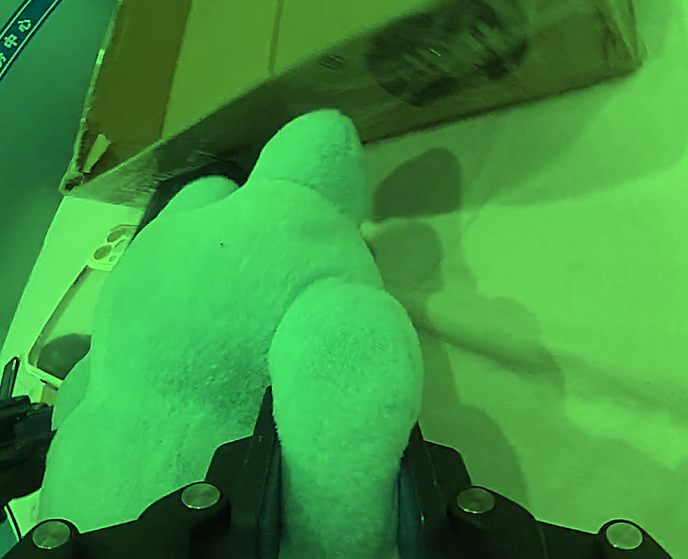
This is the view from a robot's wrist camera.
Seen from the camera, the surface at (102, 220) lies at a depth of 0.48 metres.
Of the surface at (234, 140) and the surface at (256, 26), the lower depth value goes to the surface at (234, 140).
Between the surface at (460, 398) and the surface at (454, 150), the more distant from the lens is the surface at (454, 150).
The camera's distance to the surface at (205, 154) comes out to 0.25 metres.
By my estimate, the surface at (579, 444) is 0.10 metres from the camera.
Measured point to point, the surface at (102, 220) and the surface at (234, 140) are 0.31 metres apart.
